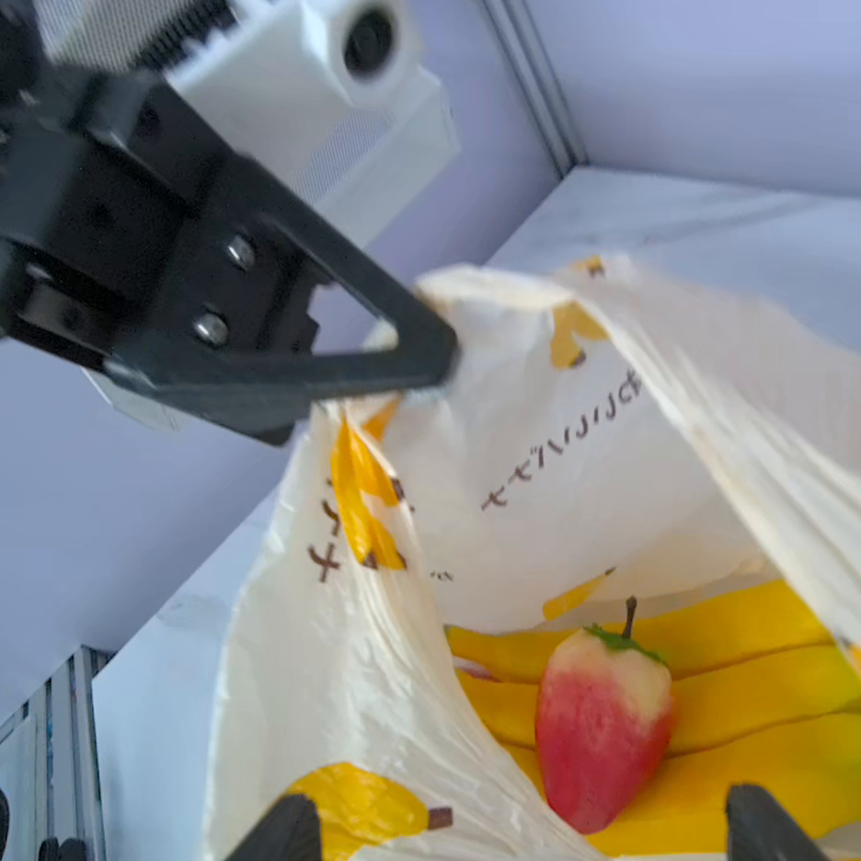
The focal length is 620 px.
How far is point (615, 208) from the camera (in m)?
0.601
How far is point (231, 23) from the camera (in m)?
0.199
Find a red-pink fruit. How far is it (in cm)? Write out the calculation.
Position in the image: (607, 715)
Edge pixels: (535, 713), (663, 753)
Size in the image = √((663 - 535)² + (753 - 713)²) = 134 px
True size ≈ 5.6 cm
Distance = focal length × true size / size in the image = 620 × 5.6 / 134 = 25.9 cm
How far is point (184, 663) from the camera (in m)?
0.539
